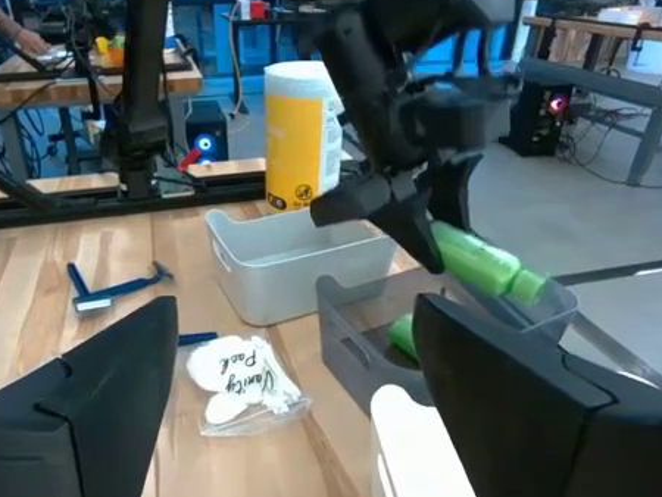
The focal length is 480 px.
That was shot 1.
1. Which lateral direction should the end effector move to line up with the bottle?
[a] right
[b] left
[a] right
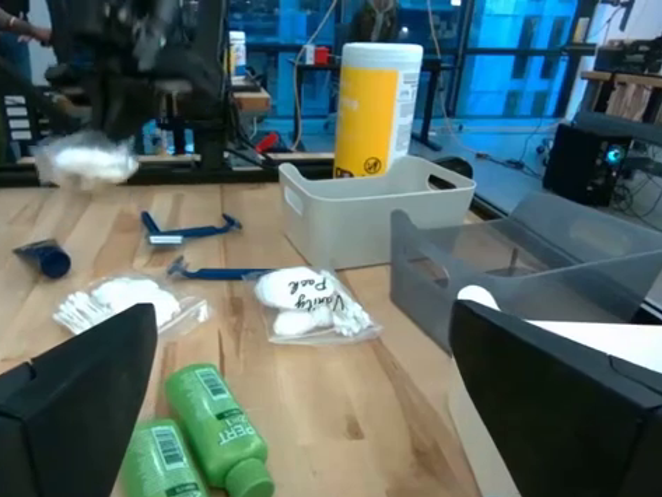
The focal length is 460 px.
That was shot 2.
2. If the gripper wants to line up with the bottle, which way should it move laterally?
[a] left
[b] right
[a] left
